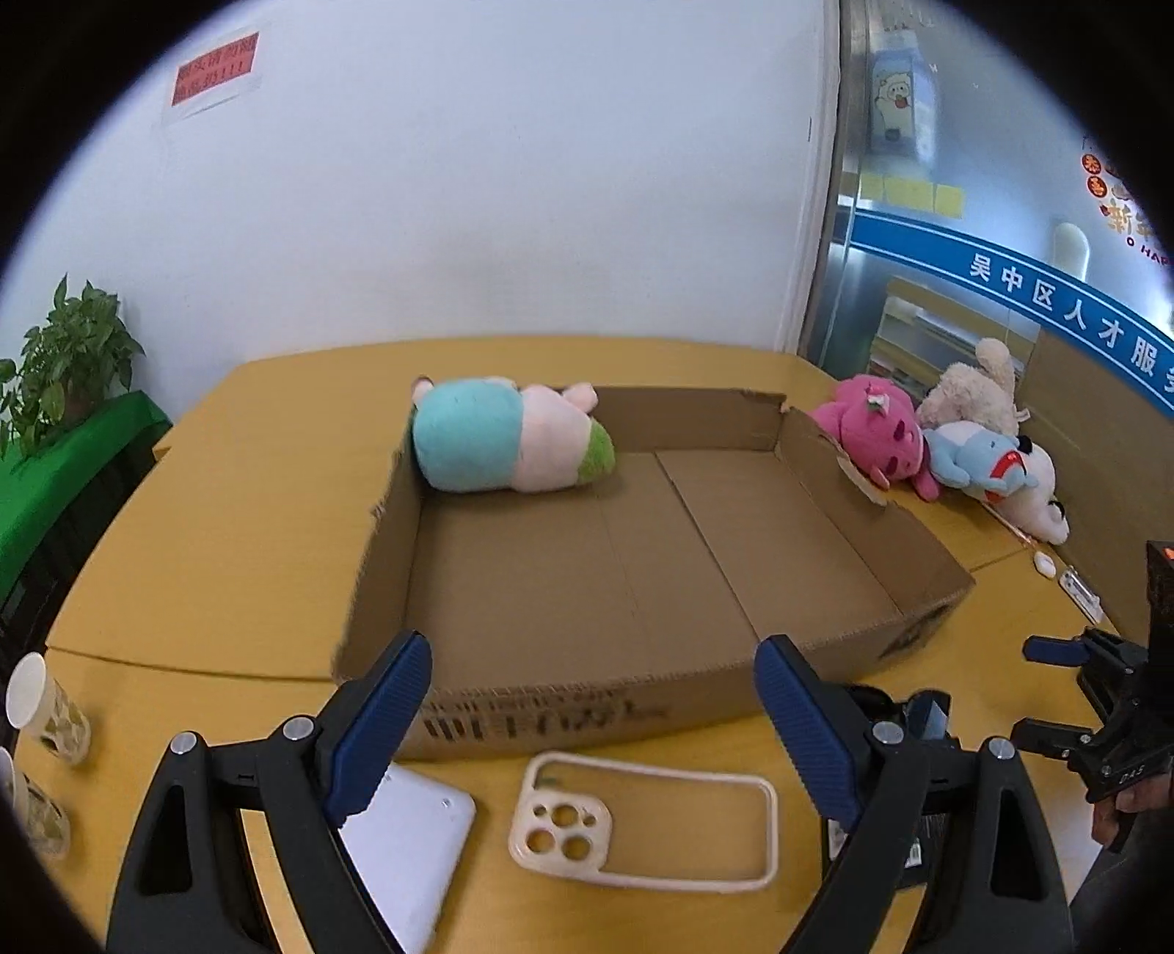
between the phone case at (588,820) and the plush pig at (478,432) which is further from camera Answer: The plush pig.
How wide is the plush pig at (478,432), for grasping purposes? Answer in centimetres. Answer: 10 cm.
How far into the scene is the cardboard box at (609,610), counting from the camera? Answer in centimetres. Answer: 33 cm.
